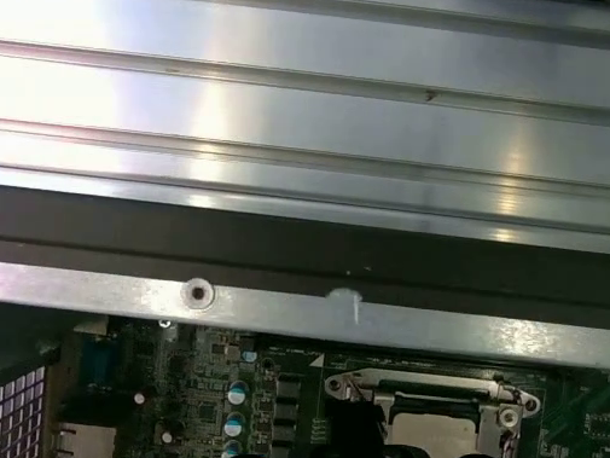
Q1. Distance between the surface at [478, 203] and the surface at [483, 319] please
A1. 191 mm.

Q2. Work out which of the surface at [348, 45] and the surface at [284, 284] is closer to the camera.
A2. The surface at [284, 284].

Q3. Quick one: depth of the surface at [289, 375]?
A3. 226 mm.

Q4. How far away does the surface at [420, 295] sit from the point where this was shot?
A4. 75 mm.

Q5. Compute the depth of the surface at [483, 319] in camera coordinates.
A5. 75 mm.

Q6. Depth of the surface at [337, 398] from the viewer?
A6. 225 mm.

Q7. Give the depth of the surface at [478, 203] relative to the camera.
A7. 253 mm.

